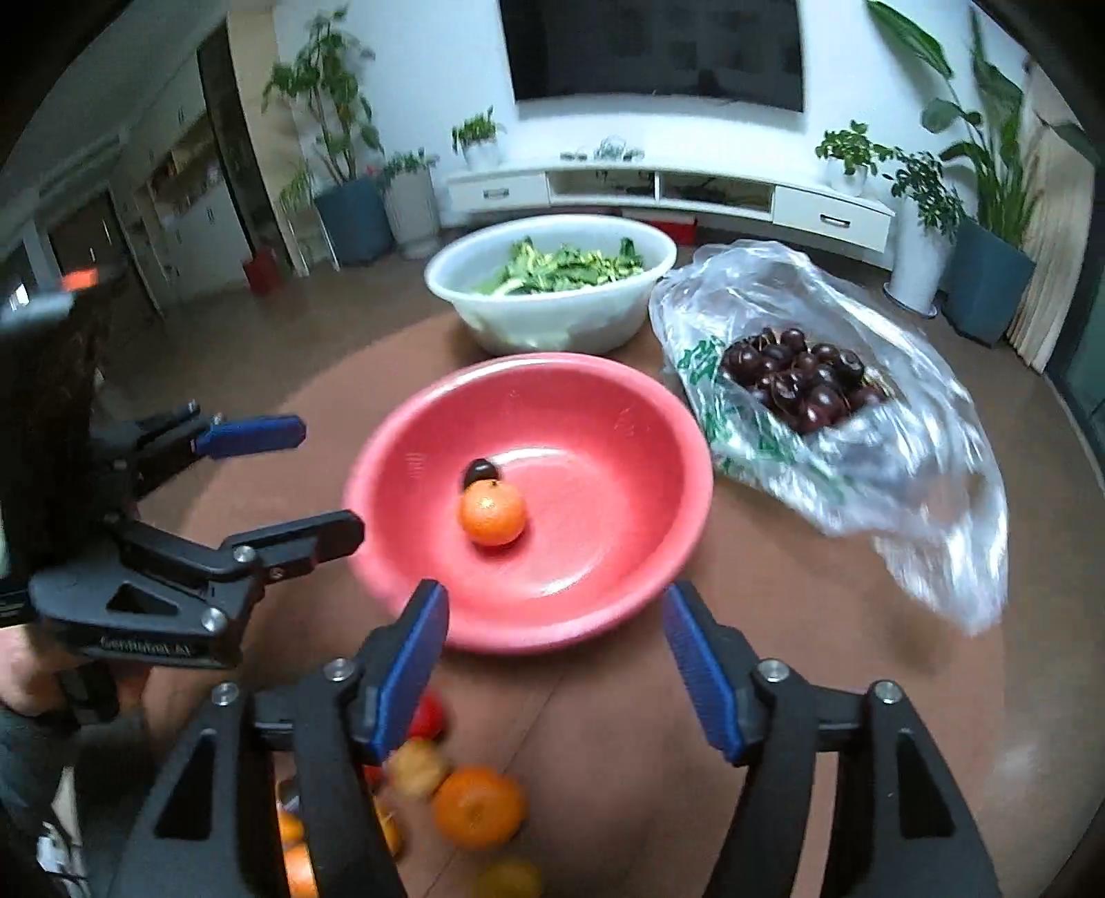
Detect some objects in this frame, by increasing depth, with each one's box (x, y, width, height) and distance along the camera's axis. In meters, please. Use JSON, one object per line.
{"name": "small yellow fruit", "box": [385, 739, 63, 60], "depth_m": 0.147}
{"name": "small red tomato", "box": [407, 689, 38, 52], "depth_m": 0.169}
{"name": "red plastic basin", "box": [345, 354, 368, 299], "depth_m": 0.270}
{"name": "white plastic basin", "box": [425, 214, 252, 140], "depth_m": 0.320}
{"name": "green leafy vegetable", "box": [474, 237, 170, 59], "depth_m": 0.389}
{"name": "white TV cabinet", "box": [448, 160, 446, 92], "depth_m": 1.388}
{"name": "green potted plant", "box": [452, 106, 54, 65], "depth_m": 1.470}
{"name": "green potted plant", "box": [376, 148, 64, 111], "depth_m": 1.652}

